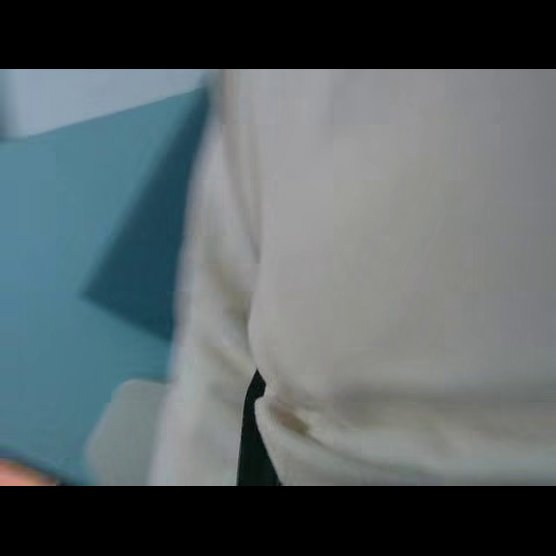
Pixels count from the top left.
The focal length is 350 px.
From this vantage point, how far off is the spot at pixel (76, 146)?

87.8 cm

